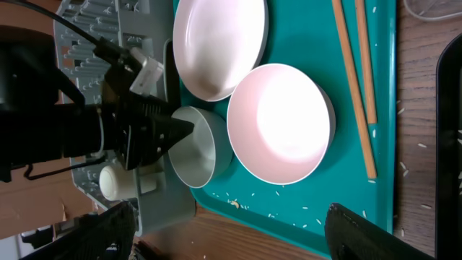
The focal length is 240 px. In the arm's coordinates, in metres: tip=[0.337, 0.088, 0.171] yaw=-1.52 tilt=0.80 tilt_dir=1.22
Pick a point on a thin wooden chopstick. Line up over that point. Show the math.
Thin wooden chopstick: at (368, 155)
Where the gripper would land: (357, 147)
Gap right in the picture ≈ 0.011 m
Gap up in the picture ≈ -0.005 m
Picture right, in the arm's axes = (cos(yaw), sin(yaw)) = (cos(-1.52), sin(-1.52)) = (0.051, -0.999)
Picture up, in the arm's axes = (-sin(yaw), cos(yaw)) = (0.999, 0.051)
Move = gap right * picture right + gap up * picture up = 0.011 * (0.051, -0.999) + (-0.005) * (0.999, 0.051) = (-0.004, -0.011) m
New position = tip + move = (0.337, 0.088) + (-0.004, -0.011) = (0.333, 0.077) m
Length of the move = sqrt((-0.004)^2 + (-0.011)^2) = 0.012 m
Lined up to begin with (within 0.02 m)? 0.012 < 0.02, so yes
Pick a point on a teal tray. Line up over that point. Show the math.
Teal tray: at (304, 42)
Where the gripper would land: (357, 147)
Gap right in the picture ≈ -0.060 m
Gap up in the picture ≈ 0.104 m
Picture right, in the arm's axes = (cos(yaw), sin(yaw)) = (cos(-1.52), sin(-1.52)) = (0.051, -0.999)
Picture up, in the arm's axes = (-sin(yaw), cos(yaw)) = (0.999, 0.051)
Move = gap right * picture right + gap up * picture up = -0.060 * (0.051, -0.999) + 0.104 * (0.999, 0.051) = (0.101, 0.065) m
New position = tip + move = (0.337, 0.088) + (0.101, 0.065) = (0.438, 0.153) m
Length of the move = sqrt(0.101^2 + 0.065^2) = 0.120 m
Lined up to begin with (within 0.02 m)? 0.120 >= 0.02, so no
